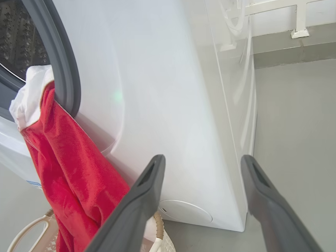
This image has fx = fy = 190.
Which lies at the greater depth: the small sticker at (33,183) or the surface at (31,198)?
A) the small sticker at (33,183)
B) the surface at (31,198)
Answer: B
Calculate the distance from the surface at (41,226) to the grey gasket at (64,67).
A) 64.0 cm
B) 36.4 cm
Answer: B
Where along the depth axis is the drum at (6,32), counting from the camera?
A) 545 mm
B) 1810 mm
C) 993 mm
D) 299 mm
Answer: A
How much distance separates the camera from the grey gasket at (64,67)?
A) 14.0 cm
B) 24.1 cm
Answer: B
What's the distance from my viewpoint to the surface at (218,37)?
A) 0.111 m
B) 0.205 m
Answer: B
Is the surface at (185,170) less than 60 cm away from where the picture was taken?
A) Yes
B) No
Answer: A
